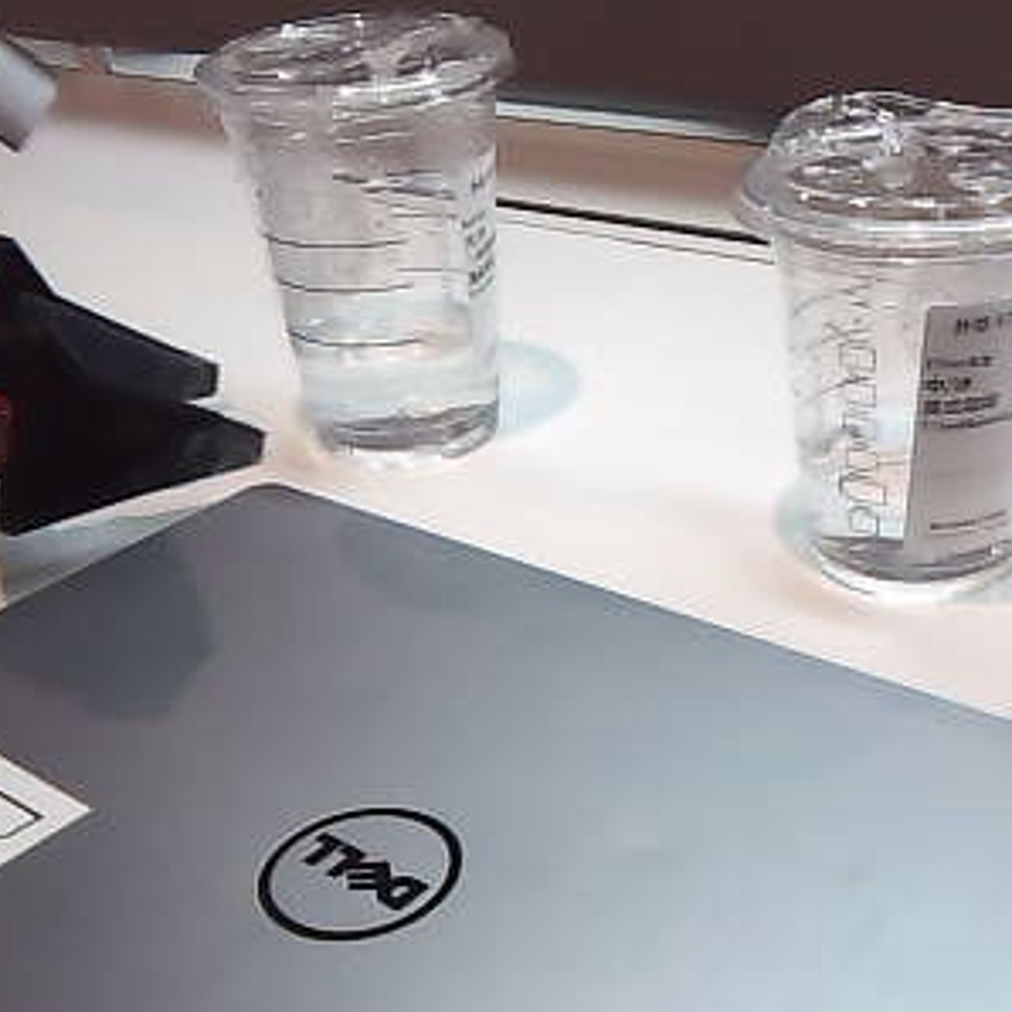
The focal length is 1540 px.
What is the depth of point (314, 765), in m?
0.331
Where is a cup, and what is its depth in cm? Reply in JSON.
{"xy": [932, 232], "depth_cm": 34.8}
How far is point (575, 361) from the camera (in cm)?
57.3
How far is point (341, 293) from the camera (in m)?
0.470
